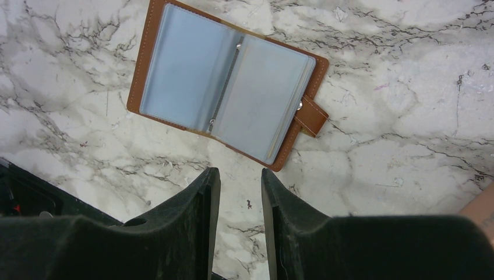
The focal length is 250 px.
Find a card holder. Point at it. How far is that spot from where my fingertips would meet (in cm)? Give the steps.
Where the fingertips would meet: pixel (239, 173), depth ≈ 14.9 cm
Card holder: pixel (223, 81), depth ≈ 22.5 cm
Ahead = object depth - fingertip depth = 22.5 - 14.9 = 7.6 cm
Right of the fingertips ≈ -1.7 cm
Down from the fingertips ≈ -7.2 cm
Total distance = sqrt(ahead^2 + right^2 + down^2) = sqrt(7.6^2 + (-1.7)^2 + (-7.2)^2) = 10.6 cm
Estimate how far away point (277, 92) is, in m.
0.211
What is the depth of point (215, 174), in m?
0.134
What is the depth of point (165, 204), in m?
0.091
